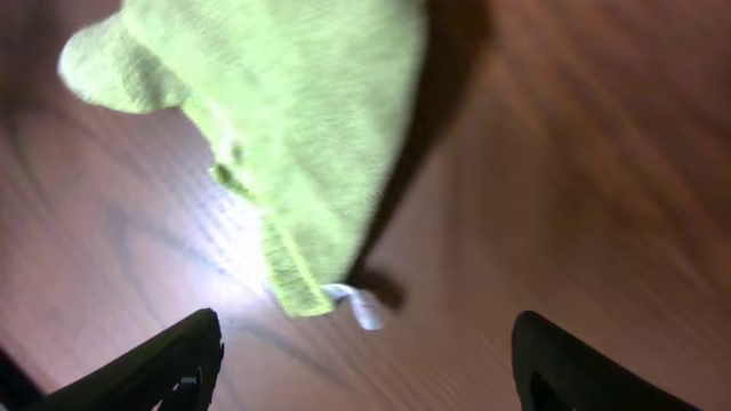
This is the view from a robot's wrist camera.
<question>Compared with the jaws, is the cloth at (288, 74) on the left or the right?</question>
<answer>left</answer>
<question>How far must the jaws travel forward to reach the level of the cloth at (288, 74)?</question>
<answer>about 11cm</answer>
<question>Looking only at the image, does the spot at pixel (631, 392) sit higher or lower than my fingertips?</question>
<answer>lower</answer>
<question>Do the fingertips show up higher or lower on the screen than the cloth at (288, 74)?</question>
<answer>lower</answer>
